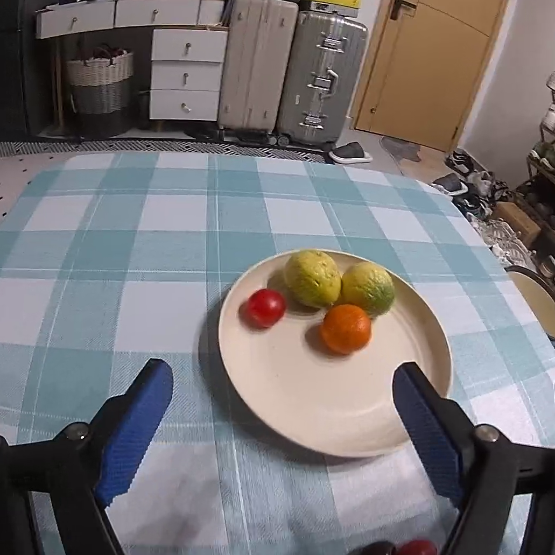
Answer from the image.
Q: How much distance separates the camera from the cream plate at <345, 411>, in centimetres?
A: 25.9 centimetres
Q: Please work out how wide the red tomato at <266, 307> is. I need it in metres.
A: 0.036 metres
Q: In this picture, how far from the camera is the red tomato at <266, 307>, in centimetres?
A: 29.3 centimetres
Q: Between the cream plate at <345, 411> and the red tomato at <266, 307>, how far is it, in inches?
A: 4.5 inches
